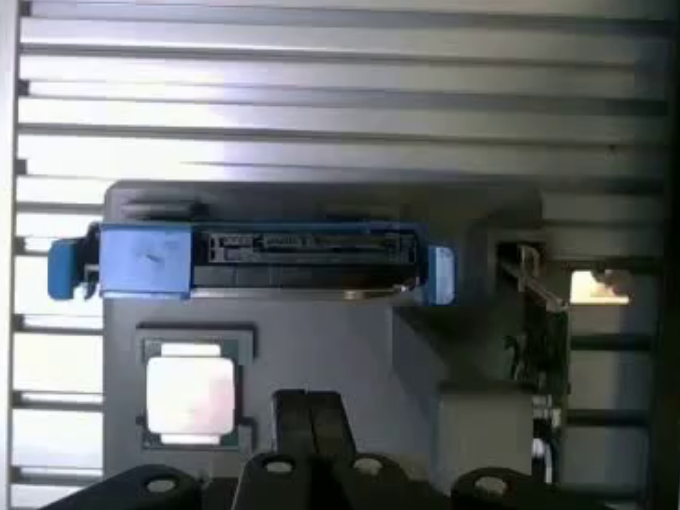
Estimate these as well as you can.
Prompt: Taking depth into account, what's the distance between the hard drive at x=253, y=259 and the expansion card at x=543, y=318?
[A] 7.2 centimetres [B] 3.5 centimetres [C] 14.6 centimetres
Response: C

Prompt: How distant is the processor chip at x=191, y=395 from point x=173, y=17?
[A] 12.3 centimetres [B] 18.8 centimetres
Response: B

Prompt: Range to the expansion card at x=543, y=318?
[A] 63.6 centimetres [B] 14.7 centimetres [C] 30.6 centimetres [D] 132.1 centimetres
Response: C

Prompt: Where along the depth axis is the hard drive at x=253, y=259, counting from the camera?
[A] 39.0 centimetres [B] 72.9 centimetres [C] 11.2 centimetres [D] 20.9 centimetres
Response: D

